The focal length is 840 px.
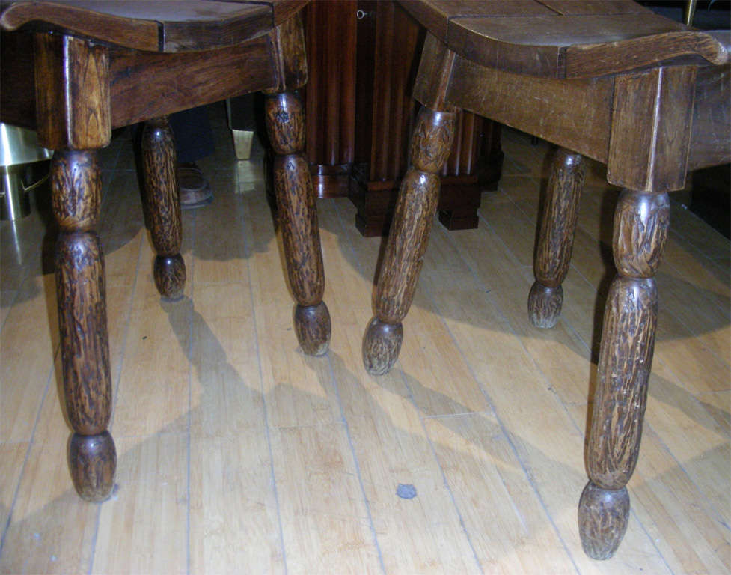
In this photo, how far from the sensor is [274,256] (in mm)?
1653

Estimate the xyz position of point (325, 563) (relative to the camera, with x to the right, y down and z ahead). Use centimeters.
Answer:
(-4, 30, 90)

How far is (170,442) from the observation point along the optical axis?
1.09m

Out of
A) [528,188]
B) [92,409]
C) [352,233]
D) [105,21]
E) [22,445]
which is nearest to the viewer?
[105,21]

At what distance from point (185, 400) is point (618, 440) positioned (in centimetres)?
60

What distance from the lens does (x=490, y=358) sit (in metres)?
1.31

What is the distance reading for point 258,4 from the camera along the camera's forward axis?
965 millimetres

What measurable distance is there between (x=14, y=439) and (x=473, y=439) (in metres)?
0.60

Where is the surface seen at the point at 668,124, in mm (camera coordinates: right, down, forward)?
(271, -145, 748)

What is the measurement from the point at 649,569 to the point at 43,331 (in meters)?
0.96

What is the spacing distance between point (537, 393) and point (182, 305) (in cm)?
62

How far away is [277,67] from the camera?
1.03 m

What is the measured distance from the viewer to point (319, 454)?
1.08 m

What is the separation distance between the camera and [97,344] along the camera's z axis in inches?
35.3

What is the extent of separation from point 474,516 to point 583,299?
2.13 ft

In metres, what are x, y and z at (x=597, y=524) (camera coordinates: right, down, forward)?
(0.25, 0.25, 0.90)

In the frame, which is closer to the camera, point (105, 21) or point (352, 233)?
point (105, 21)

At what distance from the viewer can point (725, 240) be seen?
1829 mm

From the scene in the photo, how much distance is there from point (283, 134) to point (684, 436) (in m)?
0.68

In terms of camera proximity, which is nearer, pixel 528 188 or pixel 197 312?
pixel 197 312

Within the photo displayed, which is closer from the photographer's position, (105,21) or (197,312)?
(105,21)

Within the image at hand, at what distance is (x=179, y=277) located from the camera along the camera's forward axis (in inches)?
56.0

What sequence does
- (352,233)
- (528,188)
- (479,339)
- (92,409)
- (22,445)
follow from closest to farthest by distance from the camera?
(92,409) < (22,445) < (479,339) < (352,233) < (528,188)
